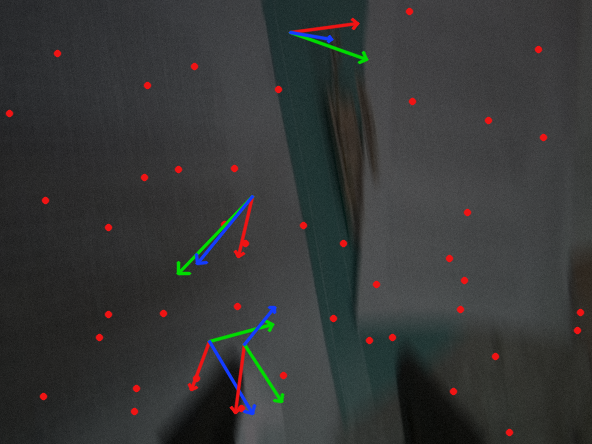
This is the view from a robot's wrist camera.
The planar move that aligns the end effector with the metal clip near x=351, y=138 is 2.5 cm to the right and 5.1 cm up.
